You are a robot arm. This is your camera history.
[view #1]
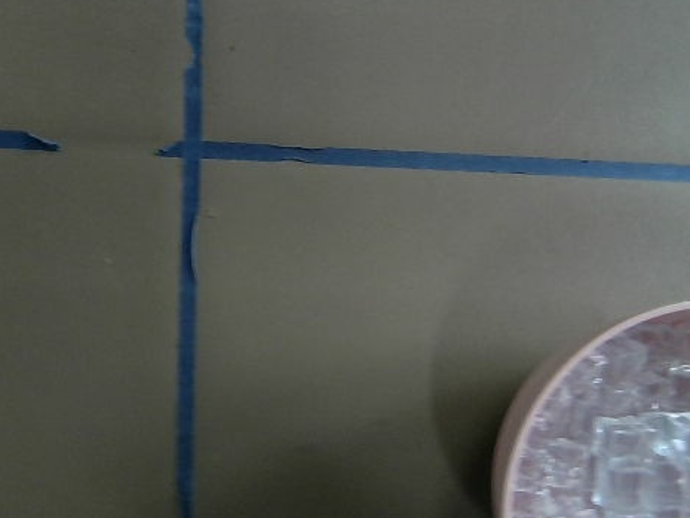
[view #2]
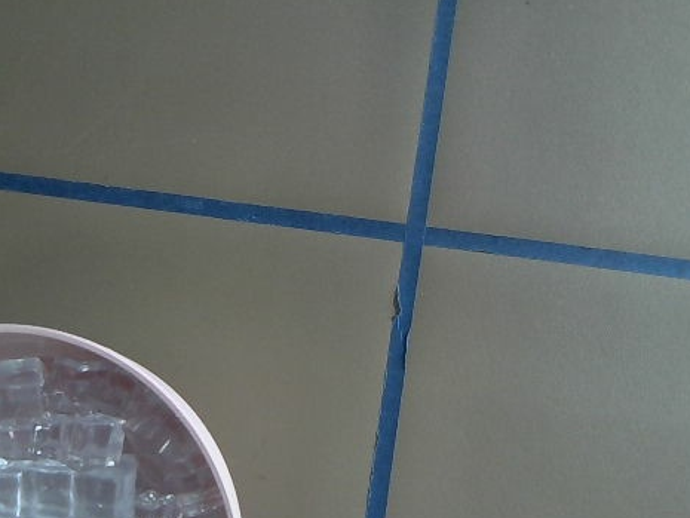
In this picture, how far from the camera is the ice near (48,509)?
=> 12.1 inches
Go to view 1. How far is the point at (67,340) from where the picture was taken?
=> 15.3 inches
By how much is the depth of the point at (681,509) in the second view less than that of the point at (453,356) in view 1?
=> 2.2 inches
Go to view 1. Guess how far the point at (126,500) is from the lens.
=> 15.6 inches
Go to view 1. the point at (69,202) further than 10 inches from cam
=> yes
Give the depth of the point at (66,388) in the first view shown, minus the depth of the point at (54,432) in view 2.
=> 2.7 inches
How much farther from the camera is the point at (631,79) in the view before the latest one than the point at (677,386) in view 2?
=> 2.2 inches
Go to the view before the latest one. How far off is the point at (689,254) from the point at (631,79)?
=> 4.4 inches
